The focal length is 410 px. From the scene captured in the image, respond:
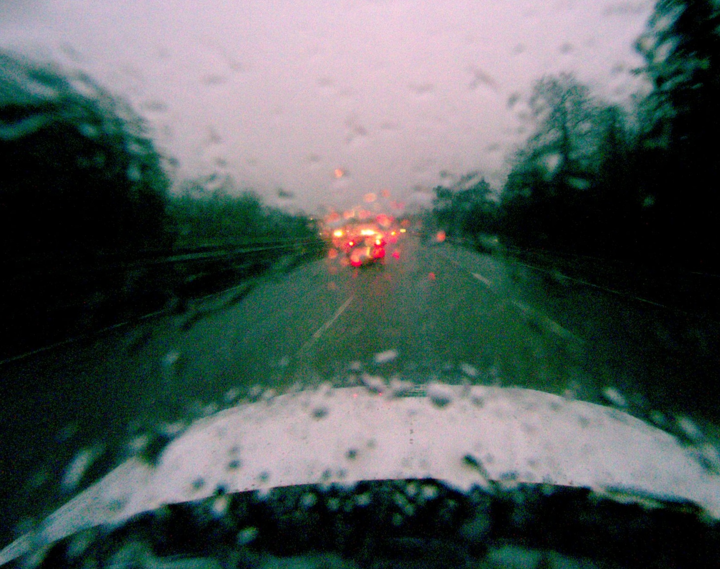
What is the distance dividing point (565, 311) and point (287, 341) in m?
5.23

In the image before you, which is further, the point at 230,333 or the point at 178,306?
the point at 178,306

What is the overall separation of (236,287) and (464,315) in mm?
7416

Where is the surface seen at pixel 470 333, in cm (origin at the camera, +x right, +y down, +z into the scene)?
(165, 70, 608)

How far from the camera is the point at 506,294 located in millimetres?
9667

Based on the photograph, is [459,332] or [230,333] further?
[230,333]

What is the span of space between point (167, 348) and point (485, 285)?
316 inches

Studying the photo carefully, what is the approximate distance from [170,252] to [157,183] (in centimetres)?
3179

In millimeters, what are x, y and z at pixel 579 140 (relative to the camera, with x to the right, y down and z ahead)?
(20097, -12867, 34346)

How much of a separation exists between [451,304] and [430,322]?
1.94 metres

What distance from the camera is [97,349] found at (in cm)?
621

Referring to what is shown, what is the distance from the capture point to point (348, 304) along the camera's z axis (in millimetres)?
8816

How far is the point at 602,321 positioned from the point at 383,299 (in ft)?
14.9

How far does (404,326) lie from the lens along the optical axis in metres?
6.88

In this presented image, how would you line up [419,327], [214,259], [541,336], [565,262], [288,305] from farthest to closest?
[565,262]
[214,259]
[288,305]
[419,327]
[541,336]

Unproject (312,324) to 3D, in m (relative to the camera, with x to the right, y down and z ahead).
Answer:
(-0.76, 0.63, 7.20)

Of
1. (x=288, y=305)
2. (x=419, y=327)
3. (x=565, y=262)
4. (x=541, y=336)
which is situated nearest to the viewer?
(x=541, y=336)

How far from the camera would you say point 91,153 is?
1440 inches

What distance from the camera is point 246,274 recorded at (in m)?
14.6

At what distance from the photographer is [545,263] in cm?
1840

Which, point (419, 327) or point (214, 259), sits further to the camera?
point (214, 259)

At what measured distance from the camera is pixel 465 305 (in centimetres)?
820

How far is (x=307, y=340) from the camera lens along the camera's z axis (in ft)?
20.0
